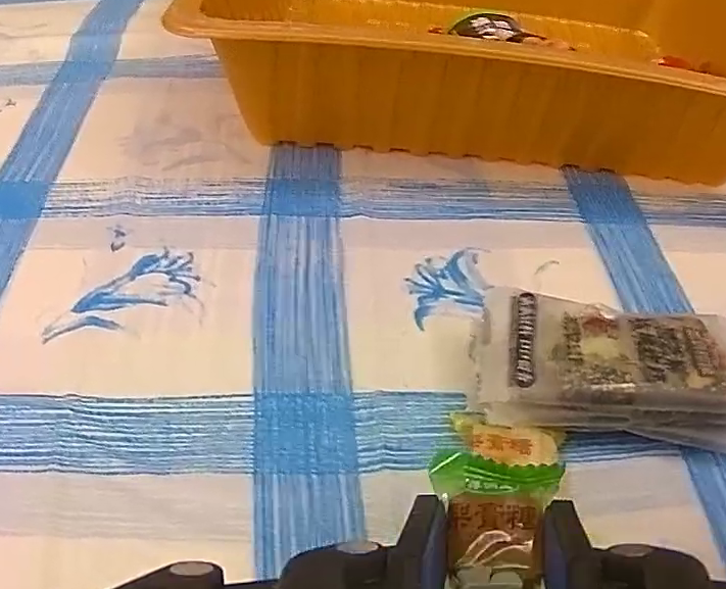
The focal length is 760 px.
I'd like the distance from the camera to the point at (671, 390).
Approximately 7.6 inches.
Do you think the point at (400, 326) or the point at (347, 118) is closer to the camera?
I'd say the point at (400, 326).
Which is closest to the camera between the point at (576, 325) and the point at (472, 544)?
The point at (472, 544) is nearer.
Range to the point at (576, 266)?
Depth: 10.3 inches.
Quick one: depth of the point at (262, 311)?
That's 9.3 inches.
The point at (576, 325) and the point at (576, 266): distance?
~2.3 inches
If you measured straight from the point at (671, 390) to the point at (400, 326) with a ruler, what would you get?
I get 3.3 inches.
